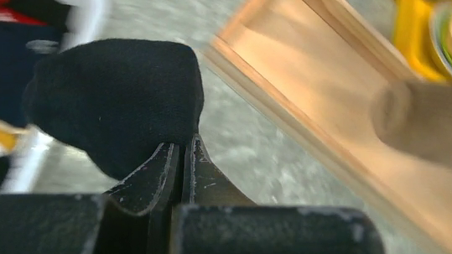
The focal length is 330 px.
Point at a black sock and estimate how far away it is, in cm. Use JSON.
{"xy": [112, 97], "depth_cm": 13.5}
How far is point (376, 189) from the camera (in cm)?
45.6
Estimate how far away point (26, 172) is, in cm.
26.4
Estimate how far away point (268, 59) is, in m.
0.507
